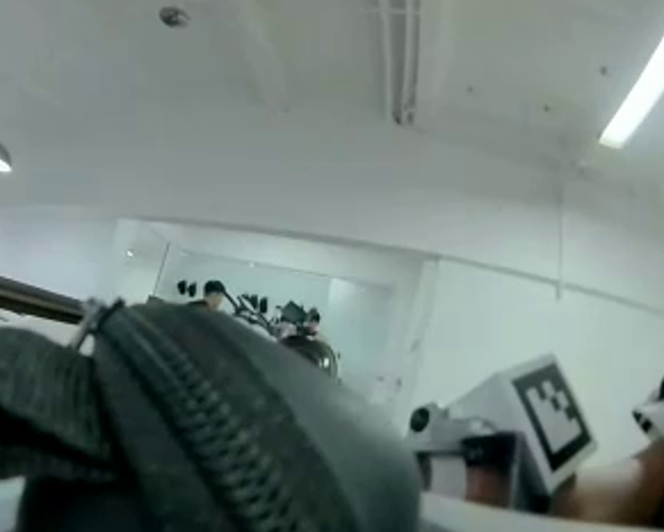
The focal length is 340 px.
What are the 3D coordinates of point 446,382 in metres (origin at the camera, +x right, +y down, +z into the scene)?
(0.996, 0.951, 2.895)

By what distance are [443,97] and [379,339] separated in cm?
305.7

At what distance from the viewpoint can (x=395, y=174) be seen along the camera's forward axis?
3.345m

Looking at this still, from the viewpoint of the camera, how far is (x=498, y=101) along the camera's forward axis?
3.078 metres

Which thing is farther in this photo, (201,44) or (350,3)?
(201,44)

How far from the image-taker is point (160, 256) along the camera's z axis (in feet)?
16.232

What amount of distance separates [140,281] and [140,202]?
5.669 feet

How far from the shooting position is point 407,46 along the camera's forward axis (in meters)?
2.611

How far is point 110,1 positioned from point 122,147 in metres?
1.847

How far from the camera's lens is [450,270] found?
3122 mm

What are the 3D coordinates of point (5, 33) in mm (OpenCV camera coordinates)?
(-3010, -2582, 2150)

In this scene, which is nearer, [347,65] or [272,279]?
[347,65]

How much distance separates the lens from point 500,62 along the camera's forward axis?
105.58 inches

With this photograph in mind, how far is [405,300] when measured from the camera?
486.8 cm

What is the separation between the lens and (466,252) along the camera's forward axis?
312.2cm

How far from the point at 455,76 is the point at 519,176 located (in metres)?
1.068

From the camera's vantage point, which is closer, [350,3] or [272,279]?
[350,3]

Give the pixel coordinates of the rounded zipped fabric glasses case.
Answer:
[211,462]
